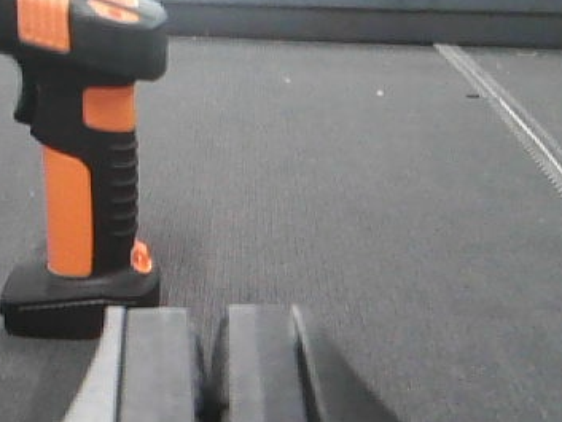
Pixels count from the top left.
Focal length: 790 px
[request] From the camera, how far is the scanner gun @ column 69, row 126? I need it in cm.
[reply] around 34.1cm
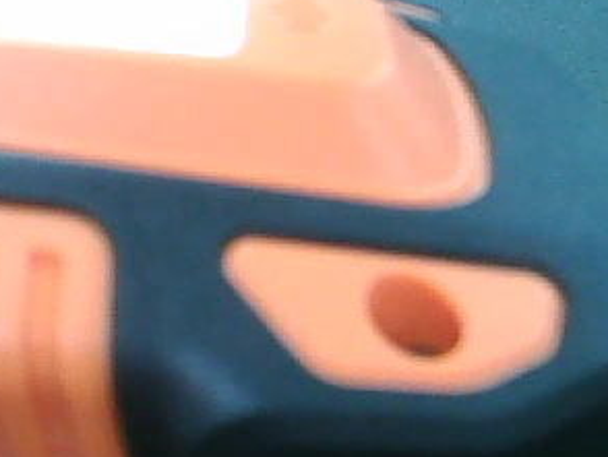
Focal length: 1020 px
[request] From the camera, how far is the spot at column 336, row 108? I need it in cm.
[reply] around 6.8cm
